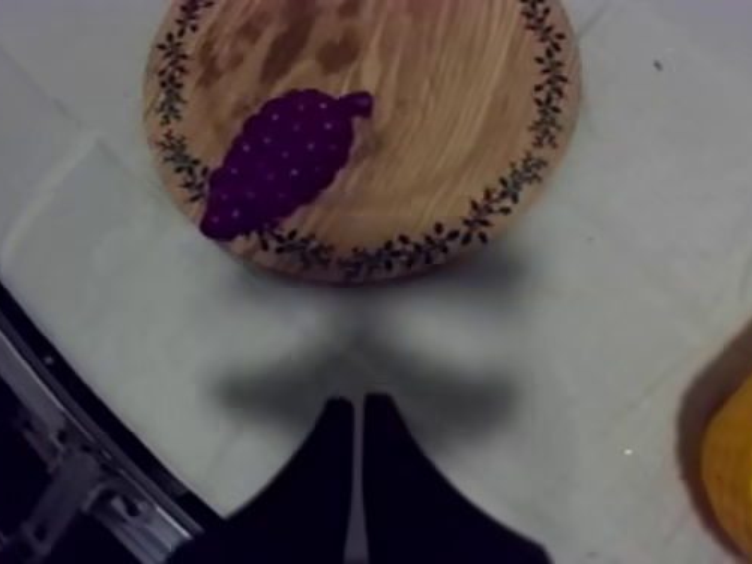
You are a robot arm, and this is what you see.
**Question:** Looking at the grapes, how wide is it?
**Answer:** 6.2 cm

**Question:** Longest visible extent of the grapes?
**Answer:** 10.4 cm

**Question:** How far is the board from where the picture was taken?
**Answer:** 37.3 cm

